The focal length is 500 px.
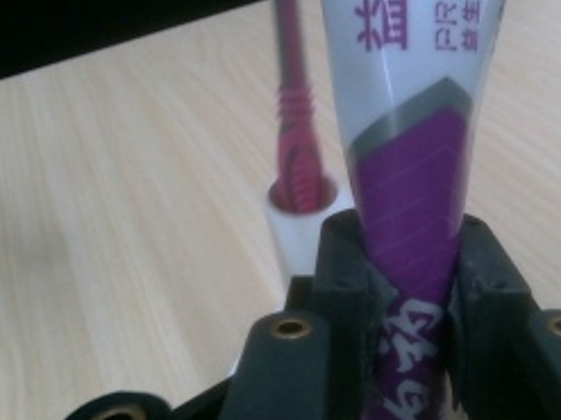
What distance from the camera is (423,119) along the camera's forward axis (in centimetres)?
7.5

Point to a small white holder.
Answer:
[294,228]

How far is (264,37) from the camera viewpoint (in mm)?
427

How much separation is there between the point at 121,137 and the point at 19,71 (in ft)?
0.80

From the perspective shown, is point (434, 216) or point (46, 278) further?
point (46, 278)

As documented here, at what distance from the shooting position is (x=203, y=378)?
213 mm

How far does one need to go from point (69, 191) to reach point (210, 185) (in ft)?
0.28

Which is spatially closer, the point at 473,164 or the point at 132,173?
the point at 473,164

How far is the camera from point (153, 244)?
274 millimetres

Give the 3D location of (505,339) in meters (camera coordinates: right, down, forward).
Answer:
(0.034, 0.020, 0.070)

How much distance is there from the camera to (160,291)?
0.820 feet

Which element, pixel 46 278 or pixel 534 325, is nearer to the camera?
pixel 534 325

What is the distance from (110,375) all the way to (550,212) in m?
0.23

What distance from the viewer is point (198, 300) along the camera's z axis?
0.793 ft

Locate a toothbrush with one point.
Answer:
(294,103)

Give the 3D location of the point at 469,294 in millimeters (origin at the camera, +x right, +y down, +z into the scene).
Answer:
(29, 13, 73)

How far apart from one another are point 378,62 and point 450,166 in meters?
0.02

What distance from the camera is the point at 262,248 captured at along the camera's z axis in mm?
258

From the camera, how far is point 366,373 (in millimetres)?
78
